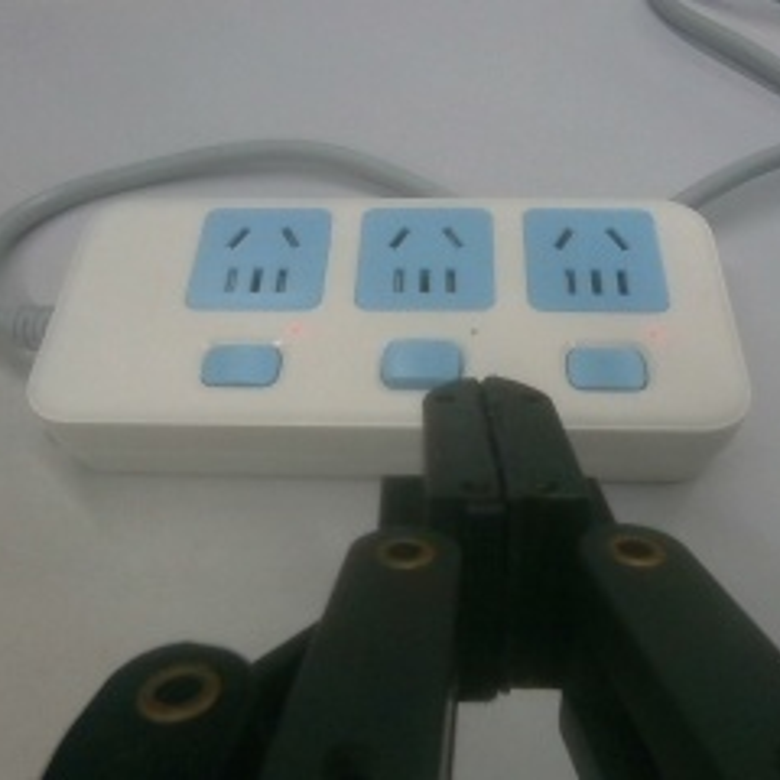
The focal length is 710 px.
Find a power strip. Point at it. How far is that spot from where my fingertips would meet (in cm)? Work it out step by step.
Where the fingertips would meet: pixel (473, 431), depth: about 11.2 cm
Power strip: pixel (264, 320), depth: about 17.1 cm
Forward = object depth - fingertip depth = 17.1 - 11.2 = 5.9 cm
Right of the fingertips: about -4.6 cm
Down from the fingertips: about -2.3 cm
Distance = sqrt(forward^2 + right^2 + down^2) = sqrt(5.9^2 + (-4.6)^2 + (-2.3)^2) = 7.8 cm
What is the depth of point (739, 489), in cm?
17.7
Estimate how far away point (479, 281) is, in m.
0.175
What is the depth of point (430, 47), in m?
0.275
